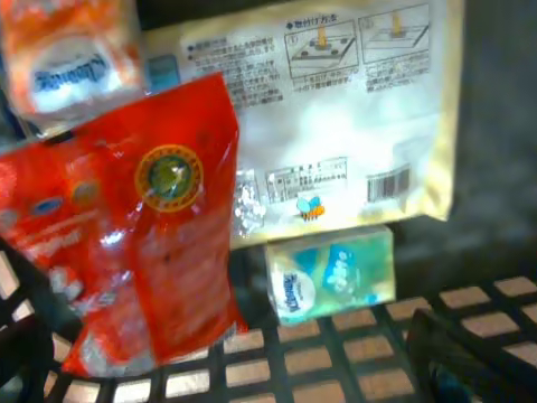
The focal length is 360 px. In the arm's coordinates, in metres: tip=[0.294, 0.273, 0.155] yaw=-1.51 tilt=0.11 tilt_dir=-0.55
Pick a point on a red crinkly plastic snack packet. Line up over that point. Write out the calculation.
Red crinkly plastic snack packet: pixel (105, 202)
Where the gripper would land: (220, 224)
Offset right in the picture: about -0.043 m
Offset up in the picture: about 0.017 m
Picture right, in the arm's axes = (cos(yaw), sin(yaw)) = (cos(-1.51), sin(-1.51)) = (0.061, -0.998)
Picture up, in the arm's axes = (-sin(yaw), cos(yaw)) = (0.998, 0.061)
Move = offset right * picture right + offset up * picture up = -0.043 * (0.061, -0.998) + 0.017 * (0.998, 0.061) = (0.014, 0.044) m
Goal = tip + move = (0.294, 0.273) + (0.014, 0.044) = (0.308, 0.317) m
Length of the move = sqrt(0.014^2 + 0.044^2) = 0.046 m
Lined up already (within 0.02 m)? 0.046 >= 0.02, so no
